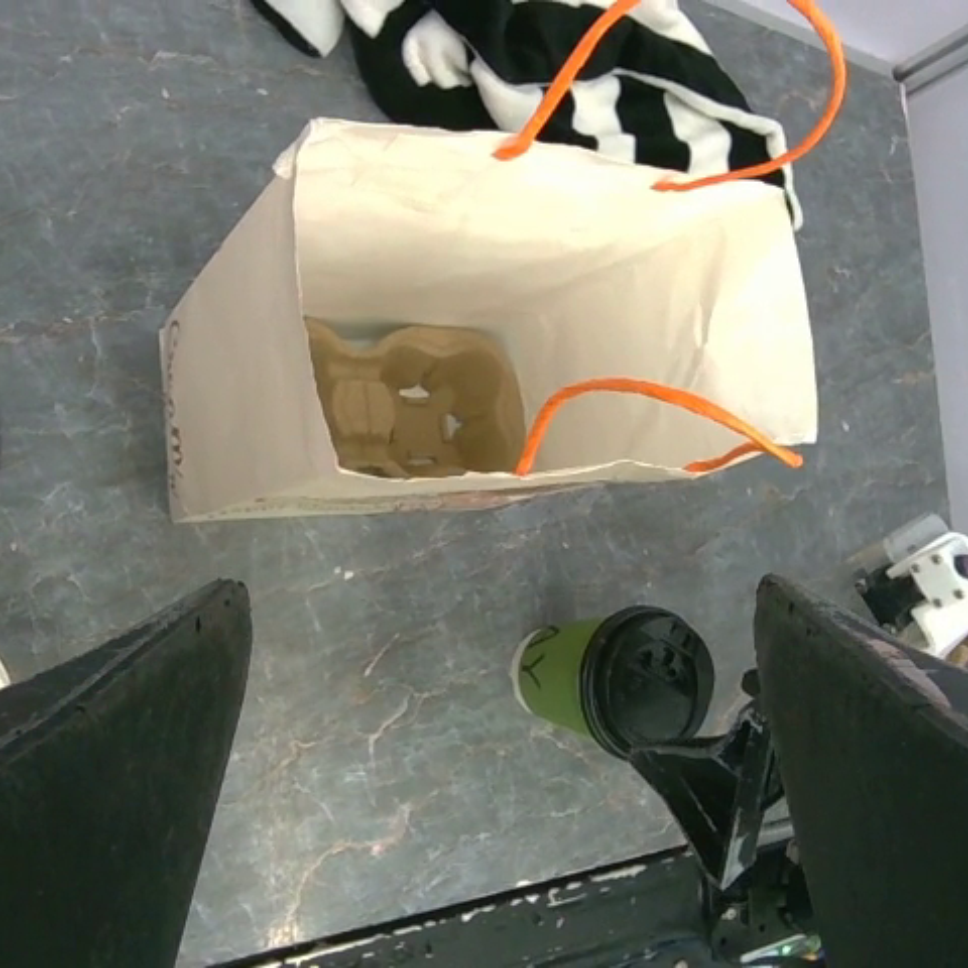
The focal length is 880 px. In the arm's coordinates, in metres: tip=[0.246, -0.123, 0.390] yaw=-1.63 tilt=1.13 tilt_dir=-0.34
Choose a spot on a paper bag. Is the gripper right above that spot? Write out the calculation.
Paper bag: at (618, 277)
Going straight down, the gripper lands at: (149, 626)
Gap right in the picture ≈ 0.192 m
Gap up in the picture ≈ 0.176 m
Picture right, in the arm's axes = (cos(yaw), sin(yaw)) = (cos(-1.63), sin(-1.63)) = (-0.059, -0.998)
Picture up, in the arm's axes = (-sin(yaw), cos(yaw)) = (0.998, -0.059)
Move = gap right × picture right + gap up × picture up = 0.192 × (-0.059, -0.998) + 0.176 × (0.998, -0.059) = (0.164, -0.202) m
New position = tip + move = (0.246, -0.123) + (0.164, -0.202) = (0.410, -0.325) m
Distance to move = √(0.164² + (-0.202)²) = 0.260 m
Lined up (within 0.02 m)? 0.260 ≥ 0.02, so no
